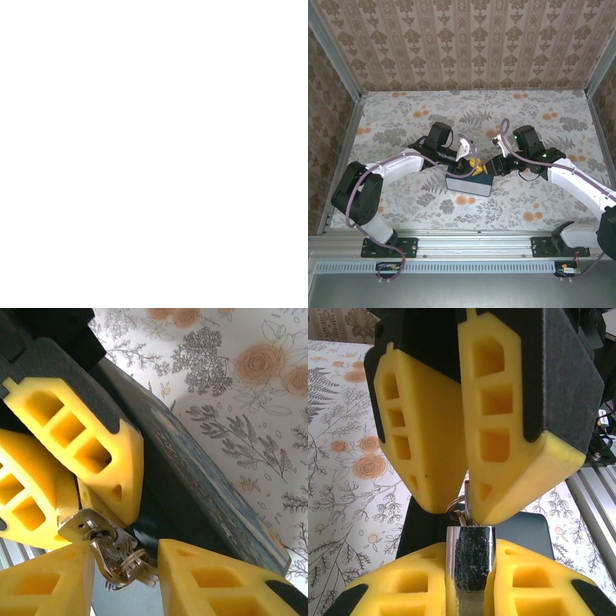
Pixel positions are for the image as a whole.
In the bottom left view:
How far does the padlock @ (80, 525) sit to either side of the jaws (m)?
left by 0.015
